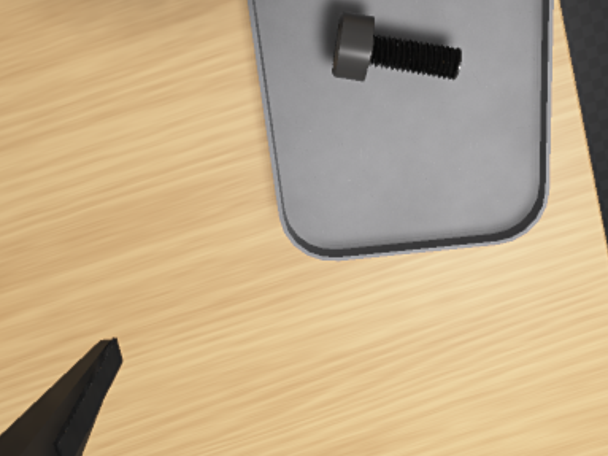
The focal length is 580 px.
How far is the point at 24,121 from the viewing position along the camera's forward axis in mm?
384

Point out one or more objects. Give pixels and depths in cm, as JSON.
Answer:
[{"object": "bolt", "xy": [388, 51], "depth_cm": 32.4}, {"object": "tray", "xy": [392, 126], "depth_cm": 36.9}]

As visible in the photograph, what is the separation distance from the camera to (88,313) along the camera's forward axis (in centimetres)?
43.9

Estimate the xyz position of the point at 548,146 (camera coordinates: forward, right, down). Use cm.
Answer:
(35.6, 15.8, -5.2)

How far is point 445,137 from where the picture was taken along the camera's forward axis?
370mm

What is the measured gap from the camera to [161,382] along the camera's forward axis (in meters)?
0.460

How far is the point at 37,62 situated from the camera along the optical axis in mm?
368

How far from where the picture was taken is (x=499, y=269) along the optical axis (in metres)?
0.410

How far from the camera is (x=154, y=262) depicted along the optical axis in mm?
420

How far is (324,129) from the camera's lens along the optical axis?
14.65 inches
